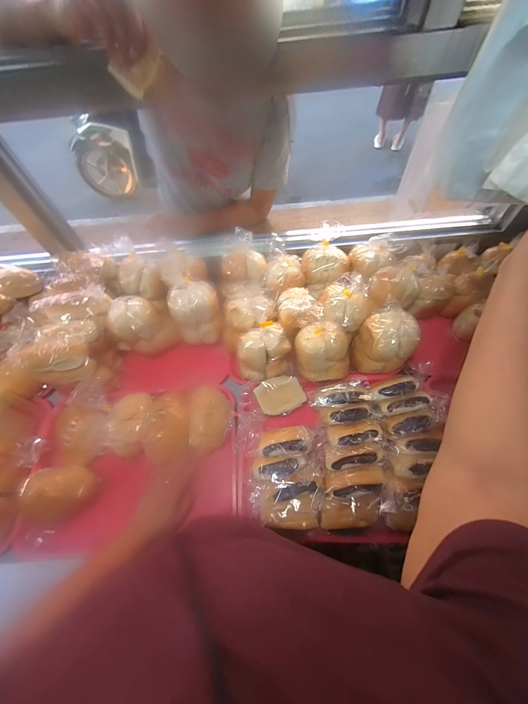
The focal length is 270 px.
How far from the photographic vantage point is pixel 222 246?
0.691 meters

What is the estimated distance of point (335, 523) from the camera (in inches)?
18.62

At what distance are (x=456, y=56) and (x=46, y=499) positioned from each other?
3.325ft

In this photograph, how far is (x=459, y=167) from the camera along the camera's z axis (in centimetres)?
40.6

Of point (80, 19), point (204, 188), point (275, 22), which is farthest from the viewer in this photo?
point (204, 188)

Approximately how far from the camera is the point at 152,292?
64.1 centimetres

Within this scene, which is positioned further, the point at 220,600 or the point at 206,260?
the point at 206,260

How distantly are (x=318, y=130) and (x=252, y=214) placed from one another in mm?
1497

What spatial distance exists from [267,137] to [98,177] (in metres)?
2.111

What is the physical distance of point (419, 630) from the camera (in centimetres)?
16.0

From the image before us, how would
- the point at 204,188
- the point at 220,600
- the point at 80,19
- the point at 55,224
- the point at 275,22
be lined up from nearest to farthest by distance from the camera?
1. the point at 220,600
2. the point at 80,19
3. the point at 275,22
4. the point at 55,224
5. the point at 204,188

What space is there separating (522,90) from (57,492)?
3.042ft

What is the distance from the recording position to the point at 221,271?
638 mm

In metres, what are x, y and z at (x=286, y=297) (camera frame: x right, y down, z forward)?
(0.047, -0.117, 0.586)

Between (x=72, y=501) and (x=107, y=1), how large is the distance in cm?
74.5

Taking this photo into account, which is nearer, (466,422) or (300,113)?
(466,422)

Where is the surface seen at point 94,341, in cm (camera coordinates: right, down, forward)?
(-35.9, -2.3, 57.8)

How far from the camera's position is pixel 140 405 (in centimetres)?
56.9

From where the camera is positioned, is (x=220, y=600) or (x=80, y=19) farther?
(x=80, y=19)

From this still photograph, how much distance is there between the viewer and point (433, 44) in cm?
42.5

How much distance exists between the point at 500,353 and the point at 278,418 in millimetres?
397

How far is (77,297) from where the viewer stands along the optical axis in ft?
1.854

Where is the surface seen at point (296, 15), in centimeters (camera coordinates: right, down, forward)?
(5.1, -53.2, 43.1)
